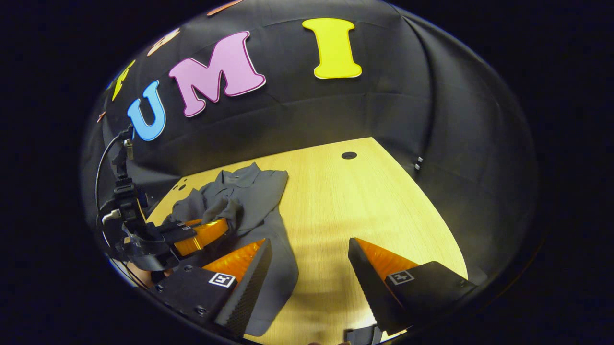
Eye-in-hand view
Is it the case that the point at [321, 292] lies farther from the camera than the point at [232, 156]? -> no
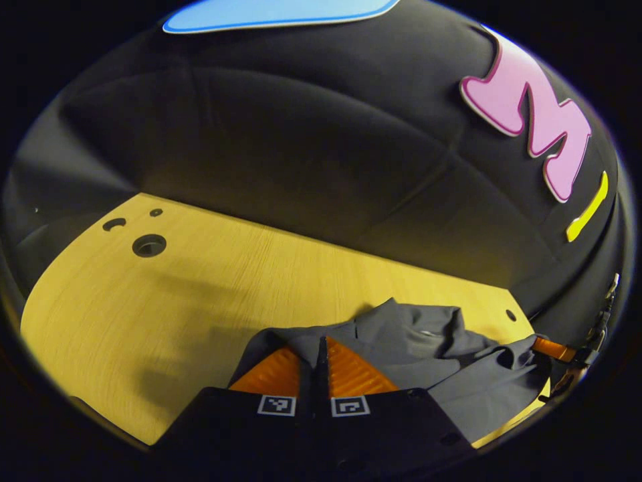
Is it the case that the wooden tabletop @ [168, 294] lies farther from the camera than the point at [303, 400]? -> yes
